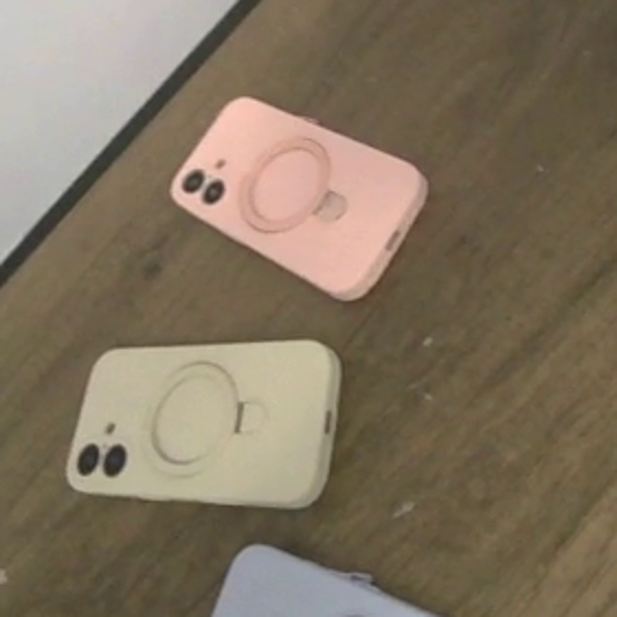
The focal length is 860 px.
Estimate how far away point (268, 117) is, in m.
0.490
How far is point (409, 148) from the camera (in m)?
0.448
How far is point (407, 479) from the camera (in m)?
0.370
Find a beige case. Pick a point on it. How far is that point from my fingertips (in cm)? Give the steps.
Where the fingertips would meet: pixel (387, 509), depth: about 9.5 cm
Beige case: pixel (205, 424), depth: about 41.6 cm
Ahead = object depth - fingertip depth = 41.6 - 9.5 = 32.1 cm
Right of the fingertips: about -8.6 cm
Down from the fingertips: about 7.6 cm
Total distance = sqrt(ahead^2 + right^2 + down^2) = sqrt(32.1^2 + (-8.6)^2 + 7.6^2) = 34.1 cm
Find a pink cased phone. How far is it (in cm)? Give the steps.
Position in the image: (317, 200)
Edge pixels: (263, 253), (331, 133)
Apparent size = sqrt((331 - 263)^2 + (253 - 133)^2) = 138 px
Physical size: about 7.3 cm
Distance = focal length * physical size / apparent size = 860 * 7.3 / 138 = 45.5 cm
